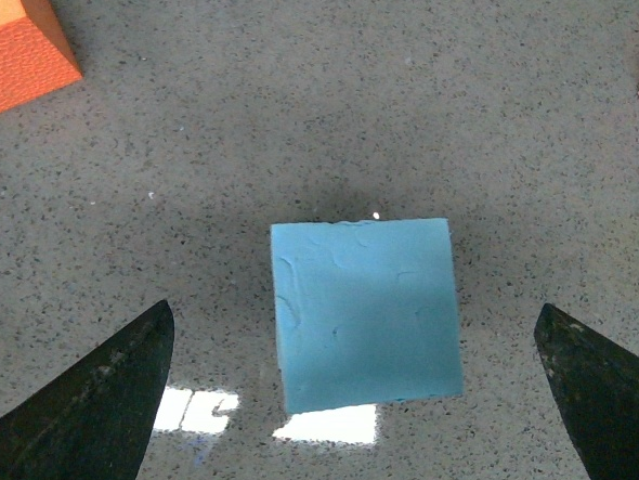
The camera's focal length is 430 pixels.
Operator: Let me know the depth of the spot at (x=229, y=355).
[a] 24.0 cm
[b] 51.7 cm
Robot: [a]
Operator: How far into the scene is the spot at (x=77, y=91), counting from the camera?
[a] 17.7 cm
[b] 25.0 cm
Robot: [b]
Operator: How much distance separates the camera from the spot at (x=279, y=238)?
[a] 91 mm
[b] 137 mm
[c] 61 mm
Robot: [b]
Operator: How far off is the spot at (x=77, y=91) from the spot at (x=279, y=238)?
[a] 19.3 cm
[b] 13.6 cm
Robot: [a]
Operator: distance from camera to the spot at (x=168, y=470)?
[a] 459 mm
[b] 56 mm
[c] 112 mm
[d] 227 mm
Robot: [d]
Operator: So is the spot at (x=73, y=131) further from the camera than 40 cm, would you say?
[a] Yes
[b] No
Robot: [b]
